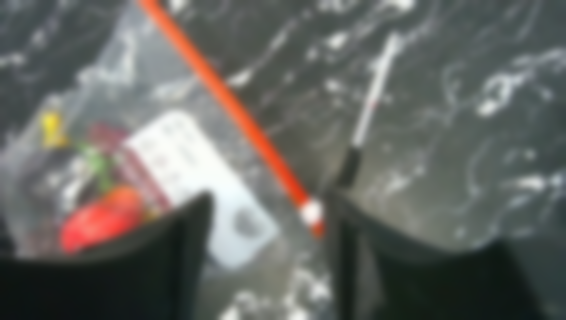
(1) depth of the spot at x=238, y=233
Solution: 22.1 centimeters
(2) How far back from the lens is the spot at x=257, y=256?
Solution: 22.0 centimeters
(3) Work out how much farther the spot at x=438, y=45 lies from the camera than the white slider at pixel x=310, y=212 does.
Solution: 7.1 centimeters
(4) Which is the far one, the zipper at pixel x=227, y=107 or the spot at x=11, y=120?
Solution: the spot at x=11, y=120
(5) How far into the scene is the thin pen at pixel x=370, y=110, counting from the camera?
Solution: 27.8 centimeters
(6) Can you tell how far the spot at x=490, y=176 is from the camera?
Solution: 26.4 centimeters
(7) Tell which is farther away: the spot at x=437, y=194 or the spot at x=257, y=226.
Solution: the spot at x=437, y=194
